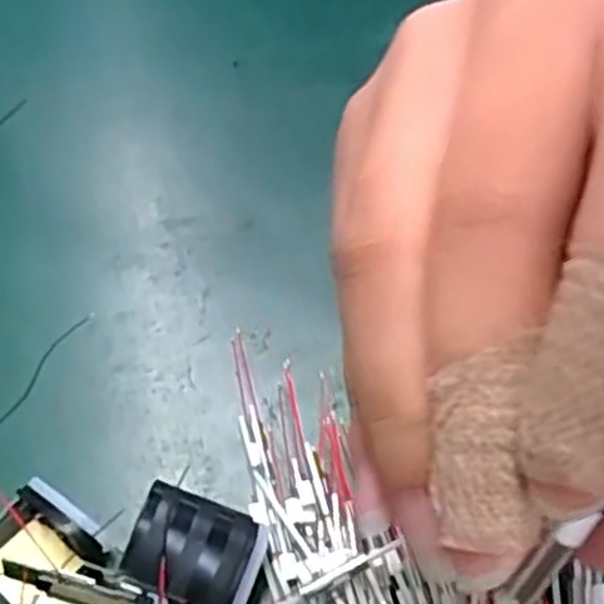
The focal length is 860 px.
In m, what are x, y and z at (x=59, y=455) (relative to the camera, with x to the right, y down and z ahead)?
(-0.086, 0.054, 0.297)

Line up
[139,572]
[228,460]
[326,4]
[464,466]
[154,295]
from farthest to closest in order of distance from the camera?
[326,4]
[154,295]
[228,460]
[139,572]
[464,466]

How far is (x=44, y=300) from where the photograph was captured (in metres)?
0.332

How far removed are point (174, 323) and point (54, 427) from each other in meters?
0.060

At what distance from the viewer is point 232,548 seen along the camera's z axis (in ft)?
0.858

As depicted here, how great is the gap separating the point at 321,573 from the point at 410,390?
16.2 cm

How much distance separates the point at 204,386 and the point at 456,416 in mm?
214

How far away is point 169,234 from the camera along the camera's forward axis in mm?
348

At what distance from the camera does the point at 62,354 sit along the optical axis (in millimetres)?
319

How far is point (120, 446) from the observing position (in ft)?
0.983

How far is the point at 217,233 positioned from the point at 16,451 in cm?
11.7

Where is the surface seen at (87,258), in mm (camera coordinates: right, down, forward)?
(-85, -17, 341)

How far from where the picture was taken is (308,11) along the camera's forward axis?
1.372 ft

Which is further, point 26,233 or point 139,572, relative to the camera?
point 26,233

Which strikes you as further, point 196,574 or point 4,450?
point 4,450

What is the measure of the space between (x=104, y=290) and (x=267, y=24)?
16.1cm

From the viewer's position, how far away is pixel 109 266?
341 mm

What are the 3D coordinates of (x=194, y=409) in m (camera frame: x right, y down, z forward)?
(-0.039, 0.039, 0.309)

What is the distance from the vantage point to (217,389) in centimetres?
31.3

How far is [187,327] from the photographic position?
12.85 inches

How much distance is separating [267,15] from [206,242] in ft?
0.451

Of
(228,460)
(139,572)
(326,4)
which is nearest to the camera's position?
(139,572)

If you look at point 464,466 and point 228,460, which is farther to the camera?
point 228,460
